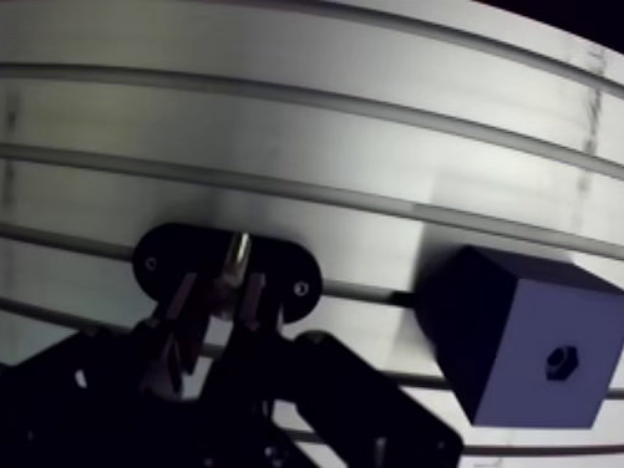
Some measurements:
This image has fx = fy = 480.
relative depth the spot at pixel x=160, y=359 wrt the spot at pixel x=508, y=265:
-9.5 cm
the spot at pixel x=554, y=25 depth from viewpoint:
23.5 cm
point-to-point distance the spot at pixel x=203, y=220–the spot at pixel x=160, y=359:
14.3 cm
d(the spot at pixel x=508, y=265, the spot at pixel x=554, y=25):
14.8 cm
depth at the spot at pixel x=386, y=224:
25.7 cm
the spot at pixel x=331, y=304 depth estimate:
26.5 cm
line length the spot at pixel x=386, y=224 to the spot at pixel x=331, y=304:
5.4 cm
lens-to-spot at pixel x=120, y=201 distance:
25.2 cm
